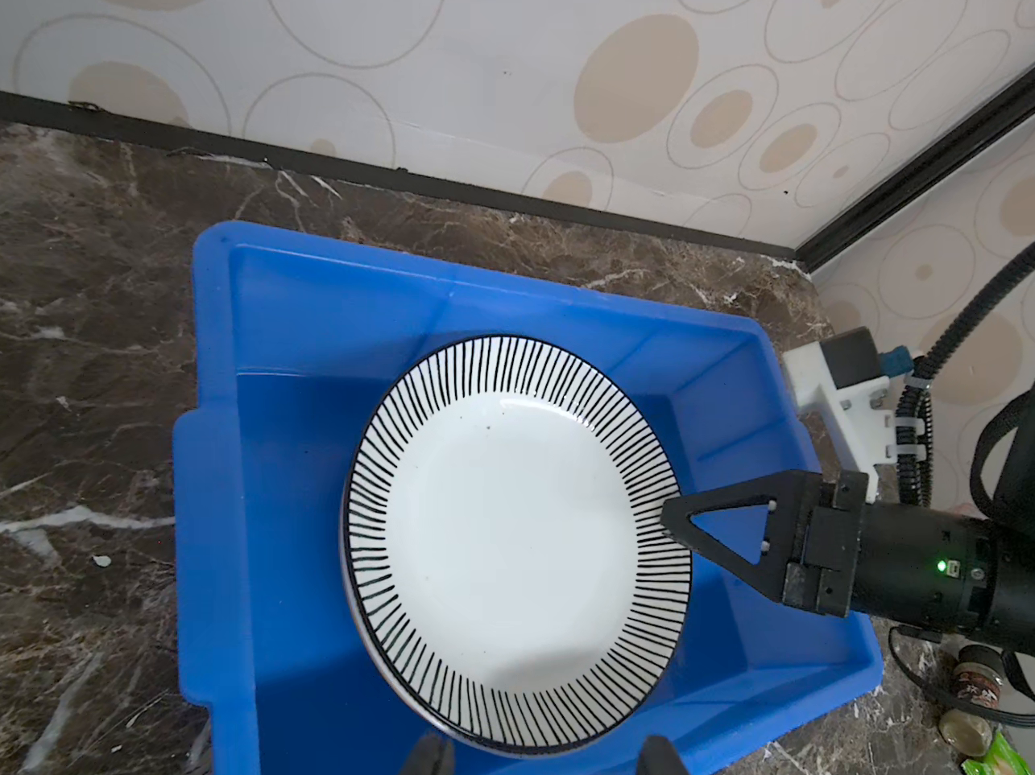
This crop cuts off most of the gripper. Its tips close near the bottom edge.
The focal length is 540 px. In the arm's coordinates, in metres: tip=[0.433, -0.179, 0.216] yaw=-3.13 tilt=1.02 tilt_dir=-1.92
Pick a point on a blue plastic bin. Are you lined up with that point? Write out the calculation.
Blue plastic bin: pixel (319, 314)
Going straight down, the gripper lands at: (315, 759)
Gap right in the image ≈ -0.040 m
Gap up in the image ≈ 0.179 m
Image right, in the arm's axes = (cos(yaw), sin(yaw)) = (cos(-3.13), sin(-3.13)) = (-1.000, -0.012)
Image up, in the arm's axes = (-sin(yaw), cos(yaw)) = (0.012, -1.000)
Move = gap right × image right + gap up × image up = -0.040 × (-1.000, -0.012) + 0.179 × (0.012, -1.000) = (0.042, -0.179) m
Goal = tip + move = (0.433, -0.179) + (0.042, -0.179) = (0.475, -0.358) m
Distance to move = √(0.042² + (-0.179)²) = 0.184 m
Lined up (within 0.02 m)? 0.184 ≥ 0.02, so no
